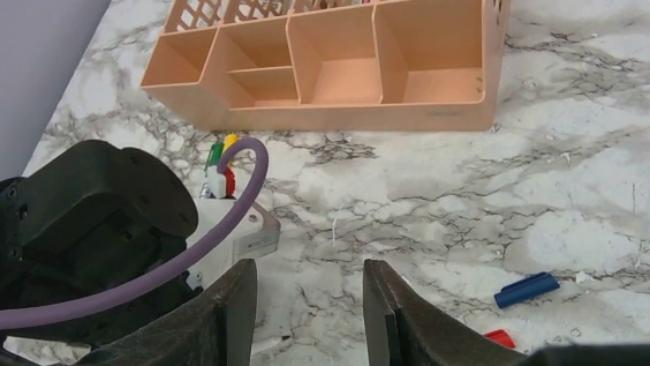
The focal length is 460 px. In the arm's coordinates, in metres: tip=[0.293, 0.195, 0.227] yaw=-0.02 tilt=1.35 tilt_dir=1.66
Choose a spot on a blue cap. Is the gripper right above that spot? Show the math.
Blue cap: at (539, 284)
Spot straight below the gripper: (448, 352)
Error right in the image ≈ 0.068 m
Error up in the image ≈ 0.036 m
Image right, in the arm's axes = (cos(yaw), sin(yaw)) = (cos(-0.02), sin(-0.02)) = (1.000, -0.020)
Image up, in the arm's axes = (-sin(yaw), cos(yaw)) = (0.020, 1.000)
Move = error right * image right + error up * image up = 0.068 * (1.000, -0.020) + 0.036 * (0.020, 1.000) = (0.069, 0.035) m
Target = tip + move = (0.293, 0.195) + (0.069, 0.035) = (0.362, 0.230) m
Length of the move = sqrt(0.069^2 + 0.035^2) = 0.077 m
Lined up (within 0.02 m)? 0.077 >= 0.02, so no
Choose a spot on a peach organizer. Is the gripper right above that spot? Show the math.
Peach organizer: at (406, 60)
Spot straight below the gripper: (448, 352)
Error right in the image ≈ 0.001 m
Error up in the image ≈ 0.244 m
Image right, in the arm's axes = (cos(yaw), sin(yaw)) = (cos(-0.02), sin(-0.02)) = (1.000, -0.020)
Image up, in the arm's axes = (-sin(yaw), cos(yaw)) = (0.020, 1.000)
Move = error right * image right + error up * image up = 0.001 * (1.000, -0.020) + 0.244 * (0.020, 1.000) = (0.006, 0.244) m
Target = tip + move = (0.293, 0.195) + (0.006, 0.244) = (0.299, 0.439) m
Length of the move = sqrt(0.006^2 + 0.244^2) = 0.244 m
Lined up (within 0.02 m)? 0.244 >= 0.02, so no
